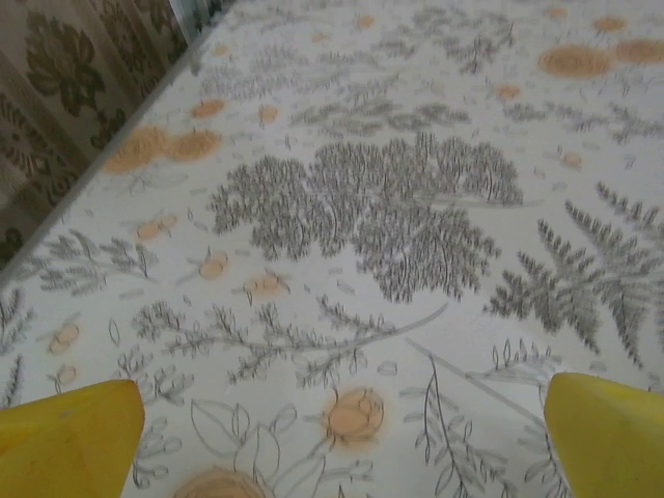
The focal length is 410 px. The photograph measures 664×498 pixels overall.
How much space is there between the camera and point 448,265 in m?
0.17

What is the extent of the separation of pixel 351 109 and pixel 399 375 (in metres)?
0.17

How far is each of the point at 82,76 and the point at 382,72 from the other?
23.9cm

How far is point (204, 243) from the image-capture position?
0.20 metres

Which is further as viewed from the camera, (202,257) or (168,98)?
(168,98)

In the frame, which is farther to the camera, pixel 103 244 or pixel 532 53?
pixel 532 53

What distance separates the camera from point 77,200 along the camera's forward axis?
23.0cm

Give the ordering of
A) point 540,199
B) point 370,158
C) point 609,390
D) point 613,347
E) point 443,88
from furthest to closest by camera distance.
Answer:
1. point 443,88
2. point 370,158
3. point 540,199
4. point 613,347
5. point 609,390

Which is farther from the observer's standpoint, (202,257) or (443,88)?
(443,88)

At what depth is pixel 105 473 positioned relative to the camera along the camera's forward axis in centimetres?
8.0

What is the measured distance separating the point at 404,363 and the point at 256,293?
2.72 inches

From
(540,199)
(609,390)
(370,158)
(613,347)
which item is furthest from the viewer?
(370,158)

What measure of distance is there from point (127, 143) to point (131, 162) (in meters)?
0.02

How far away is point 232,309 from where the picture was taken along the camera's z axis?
6.74 inches

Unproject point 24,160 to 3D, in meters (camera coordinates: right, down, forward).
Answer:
(-0.218, -0.063, 0.280)

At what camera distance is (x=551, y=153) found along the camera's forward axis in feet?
0.67

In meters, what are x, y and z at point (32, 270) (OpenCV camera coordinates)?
(-0.152, 0.010, 0.201)

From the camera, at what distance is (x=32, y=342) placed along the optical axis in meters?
0.17

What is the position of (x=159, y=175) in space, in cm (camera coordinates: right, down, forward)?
(-10.2, -4.3, 23.4)

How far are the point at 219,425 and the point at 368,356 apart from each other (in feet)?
0.19

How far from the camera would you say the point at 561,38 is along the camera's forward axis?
0.27 meters

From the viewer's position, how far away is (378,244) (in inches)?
7.18

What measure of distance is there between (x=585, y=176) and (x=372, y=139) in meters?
0.11
